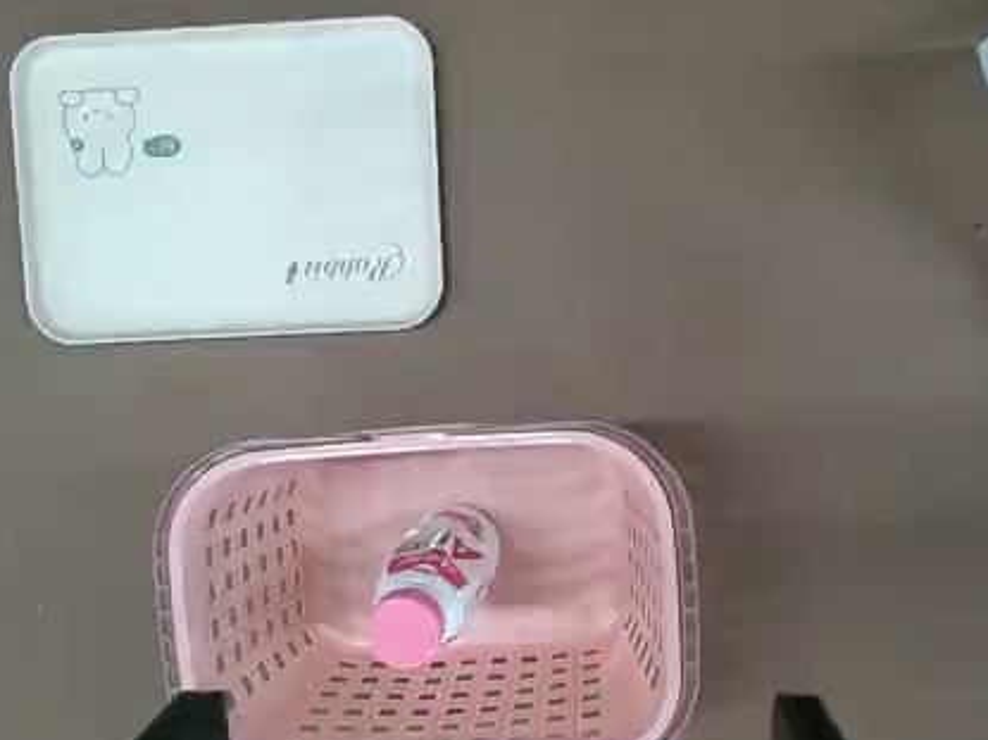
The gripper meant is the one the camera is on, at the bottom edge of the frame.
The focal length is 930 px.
the small bottle located at 444,562 separation from fingertips: 38.1 cm
distance, fingertips to the cap located at 405,619: 33.4 cm
